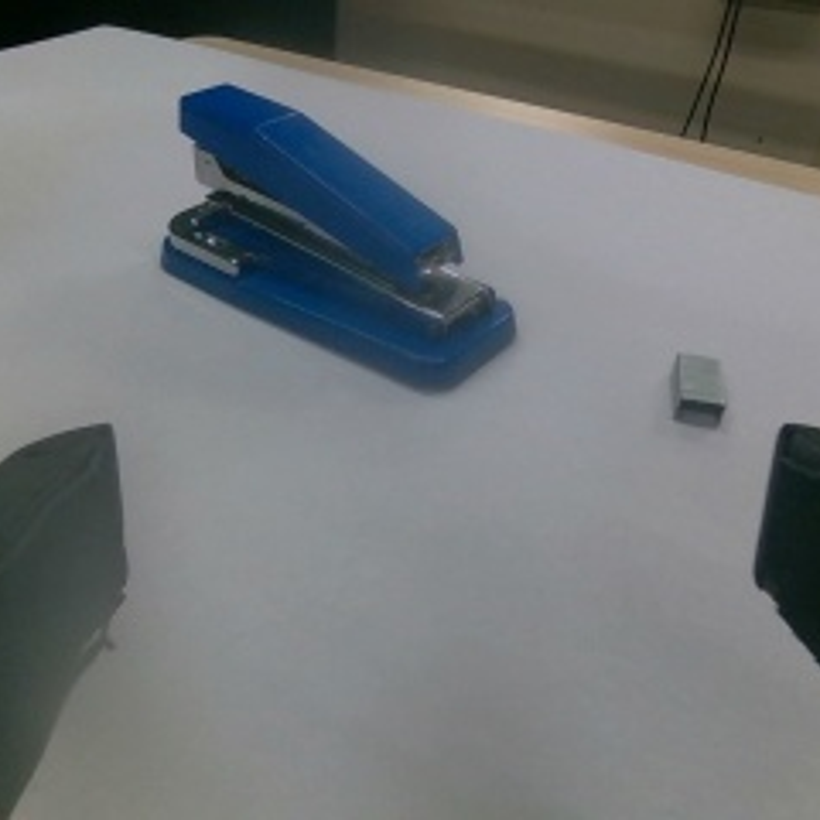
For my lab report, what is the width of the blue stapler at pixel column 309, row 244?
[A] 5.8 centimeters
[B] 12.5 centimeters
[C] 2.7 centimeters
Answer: A
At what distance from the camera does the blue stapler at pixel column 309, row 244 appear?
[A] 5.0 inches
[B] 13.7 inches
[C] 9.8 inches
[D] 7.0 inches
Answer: C
